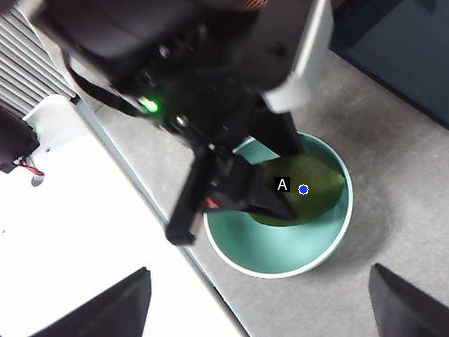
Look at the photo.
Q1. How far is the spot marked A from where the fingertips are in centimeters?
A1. 17.1 cm, roughly.

